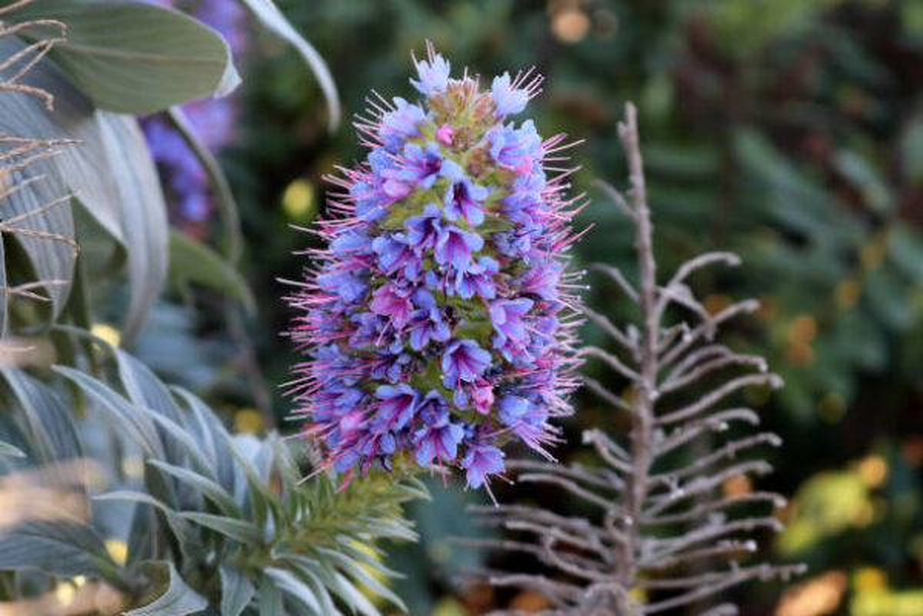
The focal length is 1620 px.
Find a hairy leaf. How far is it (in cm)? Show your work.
Location: (205, 268)
Edges: (169, 245), (254, 302)
Size in pixels = sqrt((254 - 169)**2 + (302 - 245)**2) = 102 px
Actual size ~ 4.6 cm
Distance = focal length * actual size / size in pixels = 1620 * 4.6 / 102 = 73.1 cm
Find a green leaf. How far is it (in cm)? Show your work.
Location: (137, 214)
Edges: (125, 116), (134, 338)
Size in pixels = sqrt((134 - 125)**2 + (338 - 116)**2) = 222 px
Actual size ~ 8.6 cm
Distance = focal length * actual size / size in pixels = 1620 * 8.6 / 222 = 62.8 cm
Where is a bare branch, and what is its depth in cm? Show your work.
Location: (719, 396)
Edges: (657, 422), (777, 374)
Size in pixels = sqrt((777 - 657)**2 + (422 - 374)**2) = 129 px
Actual size ~ 4.5 cm
Distance = focal length * actual size / size in pixels = 1620 * 4.5 / 129 = 56.5 cm
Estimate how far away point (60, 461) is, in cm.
57.8
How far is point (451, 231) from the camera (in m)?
0.49
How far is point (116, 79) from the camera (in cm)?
58.5
